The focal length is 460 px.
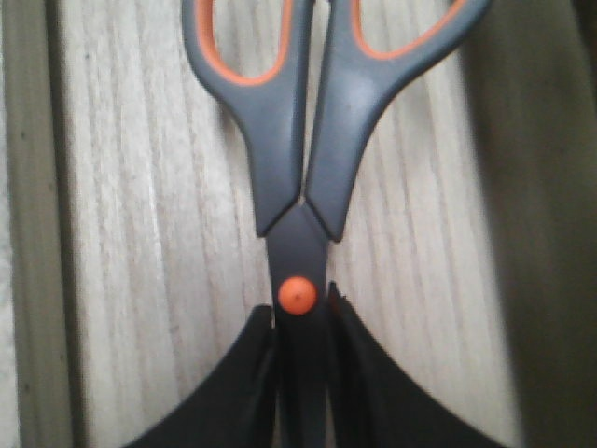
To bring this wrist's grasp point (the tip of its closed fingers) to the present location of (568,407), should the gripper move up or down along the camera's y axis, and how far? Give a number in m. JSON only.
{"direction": "down", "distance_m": 0.043}

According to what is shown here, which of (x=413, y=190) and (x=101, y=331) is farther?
(x=413, y=190)

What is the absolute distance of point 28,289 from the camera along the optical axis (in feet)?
0.414

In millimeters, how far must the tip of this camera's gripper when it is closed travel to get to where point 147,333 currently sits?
59

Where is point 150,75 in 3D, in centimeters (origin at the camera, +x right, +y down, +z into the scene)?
(-5.0, -4.8, 16.0)

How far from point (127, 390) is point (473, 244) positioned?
0.441ft

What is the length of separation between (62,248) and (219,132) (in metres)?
0.063

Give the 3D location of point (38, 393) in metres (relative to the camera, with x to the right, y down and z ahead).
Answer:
(-0.068, 0.047, 0.122)

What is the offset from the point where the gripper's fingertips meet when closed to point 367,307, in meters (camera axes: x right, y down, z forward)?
(0.023, 0.002, 0.051)

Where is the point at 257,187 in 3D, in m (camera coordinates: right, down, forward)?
(-0.008, -0.006, 0.100)

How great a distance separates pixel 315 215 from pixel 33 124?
0.316 ft

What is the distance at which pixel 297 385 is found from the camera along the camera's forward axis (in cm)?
10.7

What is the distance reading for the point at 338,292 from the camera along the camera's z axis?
12.3 cm

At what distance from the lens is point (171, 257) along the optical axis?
0.502 ft

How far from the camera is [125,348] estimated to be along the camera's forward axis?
145 millimetres

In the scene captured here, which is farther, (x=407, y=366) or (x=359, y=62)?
(x=407, y=366)

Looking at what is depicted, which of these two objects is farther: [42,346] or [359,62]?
[42,346]

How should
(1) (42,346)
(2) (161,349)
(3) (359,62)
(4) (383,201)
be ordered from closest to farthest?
(3) (359,62) < (1) (42,346) < (2) (161,349) < (4) (383,201)

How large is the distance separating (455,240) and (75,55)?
0.498 ft

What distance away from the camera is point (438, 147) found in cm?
18.4

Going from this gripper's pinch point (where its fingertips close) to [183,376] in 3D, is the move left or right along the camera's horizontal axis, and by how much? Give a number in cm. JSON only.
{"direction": "left", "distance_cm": 3.9}

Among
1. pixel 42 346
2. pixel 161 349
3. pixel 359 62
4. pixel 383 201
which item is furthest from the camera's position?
pixel 383 201

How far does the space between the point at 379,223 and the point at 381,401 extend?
107 millimetres

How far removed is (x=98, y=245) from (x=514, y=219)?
15.6 cm

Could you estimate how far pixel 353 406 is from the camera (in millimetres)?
74

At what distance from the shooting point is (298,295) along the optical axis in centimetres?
10.1

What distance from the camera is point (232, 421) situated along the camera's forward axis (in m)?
0.068
